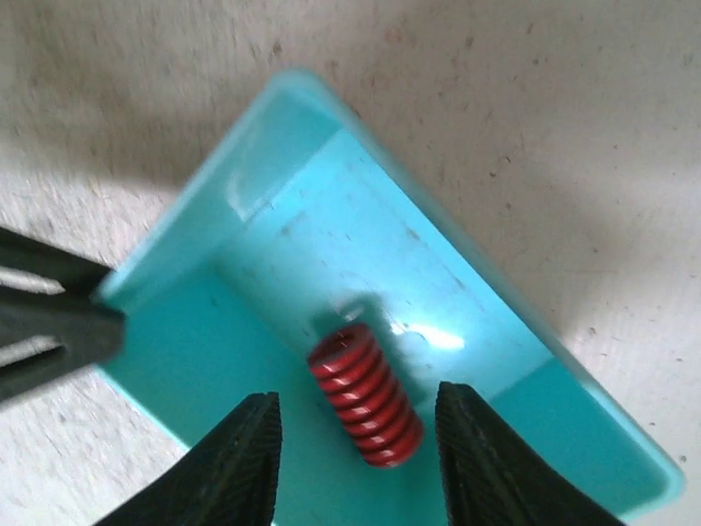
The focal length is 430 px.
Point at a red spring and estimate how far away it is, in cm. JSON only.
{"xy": [348, 366], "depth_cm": 15.5}
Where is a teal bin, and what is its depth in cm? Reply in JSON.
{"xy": [300, 235], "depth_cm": 17.7}
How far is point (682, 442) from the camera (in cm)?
18.0
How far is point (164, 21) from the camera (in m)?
0.160
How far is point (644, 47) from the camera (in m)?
0.140
